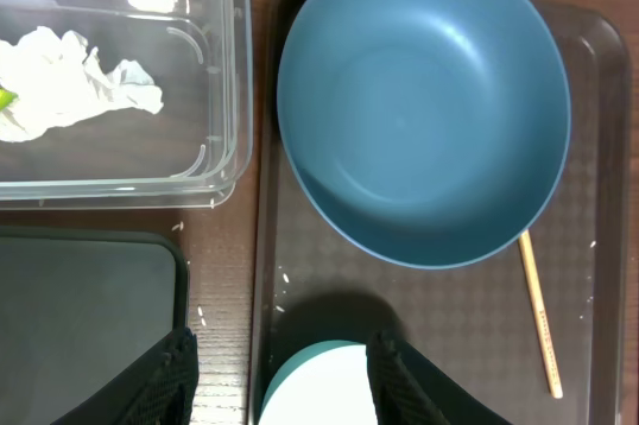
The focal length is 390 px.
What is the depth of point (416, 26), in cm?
28.3
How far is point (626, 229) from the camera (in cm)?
32.1
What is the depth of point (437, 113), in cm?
29.3
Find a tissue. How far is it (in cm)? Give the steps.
Location: (46, 69)
Edges: (44, 132), (66, 33)
Size in the image = sqrt((66 - 44)^2 + (132 - 33)^2) = 101 px
Actual size: about 5.7 cm
Distance = focal length * actual size / size in the image = 390 * 5.7 / 101 = 22.0 cm
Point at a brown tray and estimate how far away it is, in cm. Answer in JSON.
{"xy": [459, 310], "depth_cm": 29.6}
